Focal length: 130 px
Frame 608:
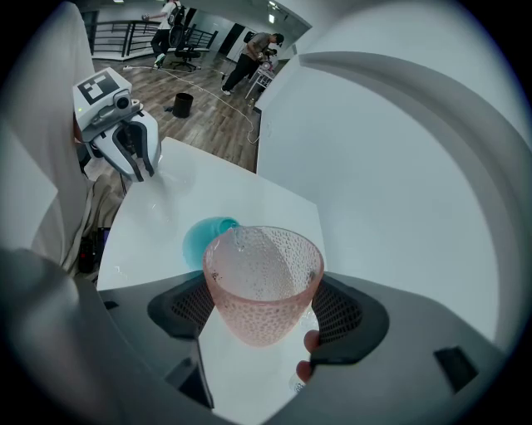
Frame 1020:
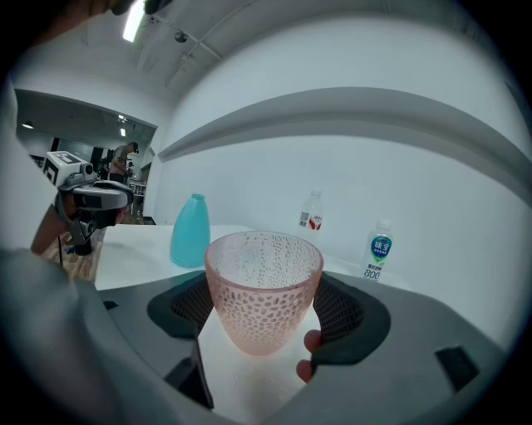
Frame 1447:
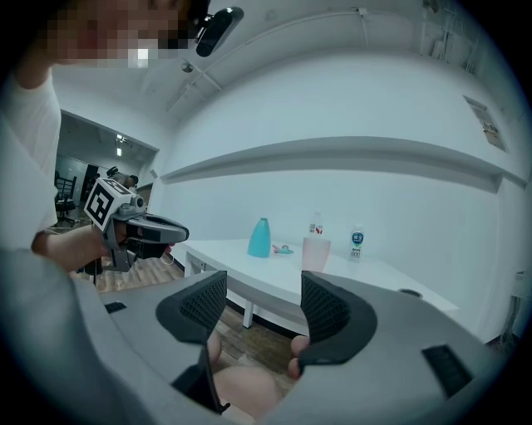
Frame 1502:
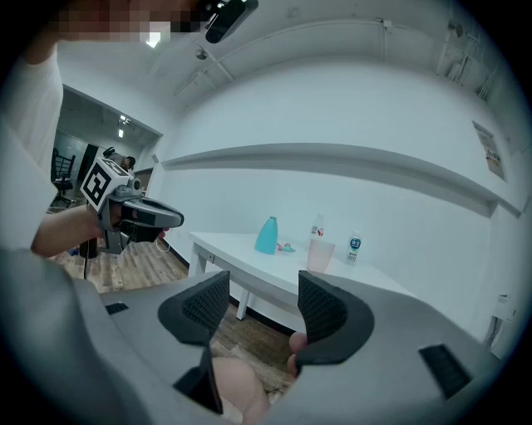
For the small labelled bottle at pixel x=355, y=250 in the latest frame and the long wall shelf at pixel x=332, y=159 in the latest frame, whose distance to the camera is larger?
The long wall shelf is the more distant one.

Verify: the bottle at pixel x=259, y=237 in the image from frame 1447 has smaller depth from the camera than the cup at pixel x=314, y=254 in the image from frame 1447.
No.

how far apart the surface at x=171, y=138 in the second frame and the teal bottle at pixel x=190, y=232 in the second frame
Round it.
That's roughly 86 inches.

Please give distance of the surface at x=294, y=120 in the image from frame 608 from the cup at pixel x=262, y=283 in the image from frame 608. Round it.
The distance is about 57 inches.

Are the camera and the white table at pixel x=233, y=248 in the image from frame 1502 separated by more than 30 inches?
No.

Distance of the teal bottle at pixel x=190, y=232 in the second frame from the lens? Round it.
8 inches.

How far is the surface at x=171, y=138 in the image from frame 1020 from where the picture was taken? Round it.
Roughly 60 inches.

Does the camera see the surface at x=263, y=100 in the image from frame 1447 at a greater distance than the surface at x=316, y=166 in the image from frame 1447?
Yes.

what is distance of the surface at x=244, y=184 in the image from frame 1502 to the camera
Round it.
I'd say 48 inches.

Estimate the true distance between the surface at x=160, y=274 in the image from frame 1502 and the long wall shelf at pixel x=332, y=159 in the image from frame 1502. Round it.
79 inches

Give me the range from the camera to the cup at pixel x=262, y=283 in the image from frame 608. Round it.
4 inches, roughly.

